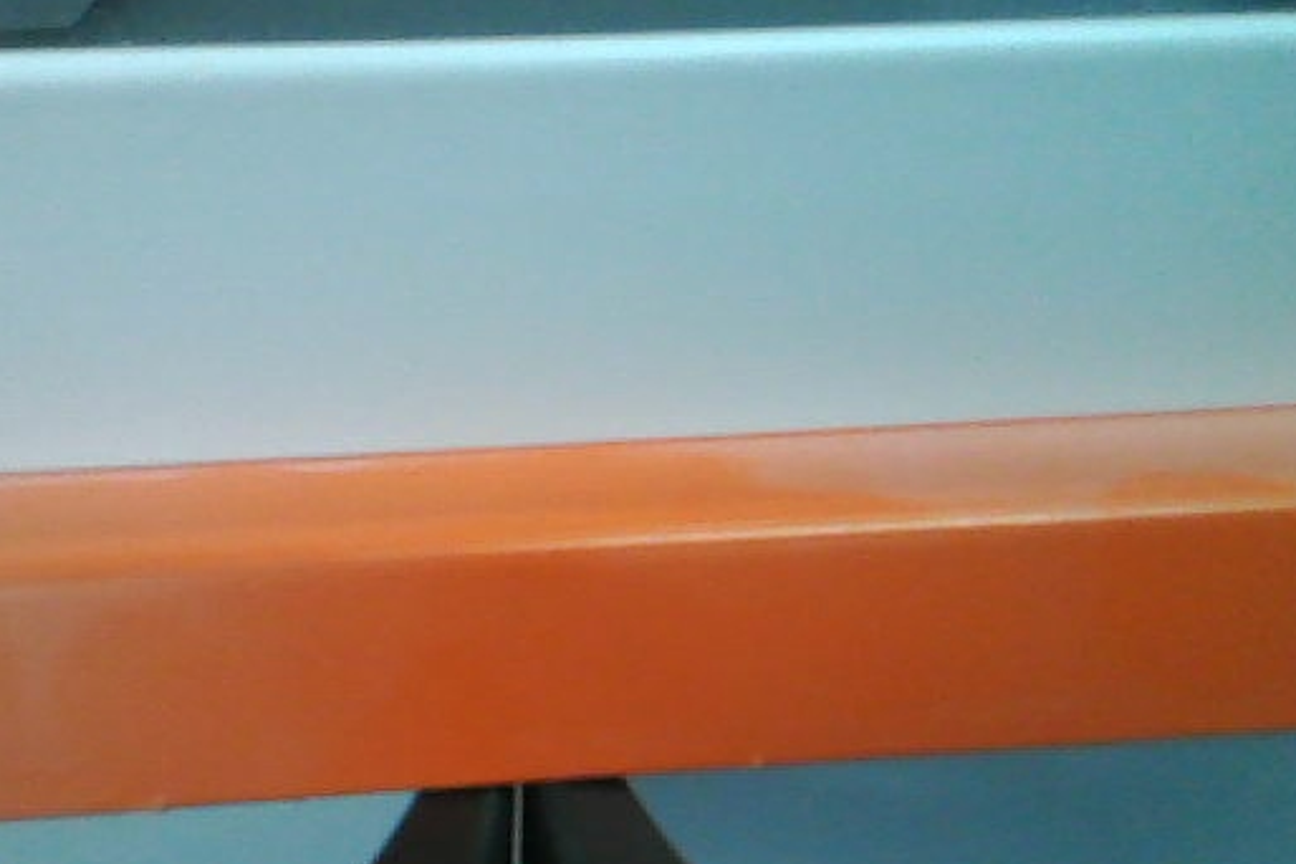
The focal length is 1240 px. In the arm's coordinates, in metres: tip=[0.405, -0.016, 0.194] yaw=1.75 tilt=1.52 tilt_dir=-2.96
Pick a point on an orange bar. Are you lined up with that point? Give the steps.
Orange bar: pixel (546, 617)
Spot straight below the gripper: (519, 793)
Error right in the picture ≈ 0.003 m
Error up in the picture ≈ -0.010 m (as if seen from straight overhead; perspective puts the point's pixel above the landing spot)
Picture right, in the arm's axes = (cos(yaw), sin(yaw)) = (cos(1.75), sin(1.75)) = (-0.178, 0.984)
Picture up, in the arm's axes = (-sin(yaw), cos(yaw)) = (-0.984, -0.178)
Move = error right × picture right + error up × picture up = 0.003 × (-0.178, 0.984) + (-0.010) × (-0.984, -0.178) = (0.009, 0.005) m
New position = tip + move = (0.405, -0.016) + (0.009, 0.005) = (0.414, -0.011) m
Length of the move = √(0.009² + 0.005²) = 0.010 m
Lined up (within 0.02 m)? 0.010 < 0.02, so yes
